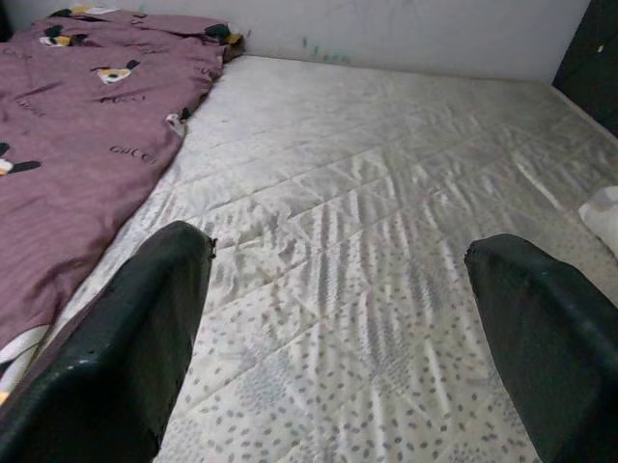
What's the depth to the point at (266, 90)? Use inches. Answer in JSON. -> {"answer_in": 43.9}
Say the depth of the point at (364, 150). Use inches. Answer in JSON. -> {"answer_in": 35.2}
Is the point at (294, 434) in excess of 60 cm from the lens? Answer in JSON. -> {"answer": false}
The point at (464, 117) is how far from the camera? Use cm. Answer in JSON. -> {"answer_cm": 108.6}
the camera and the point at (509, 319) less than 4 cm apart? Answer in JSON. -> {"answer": false}
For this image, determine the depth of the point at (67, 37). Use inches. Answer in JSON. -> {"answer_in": 45.6}
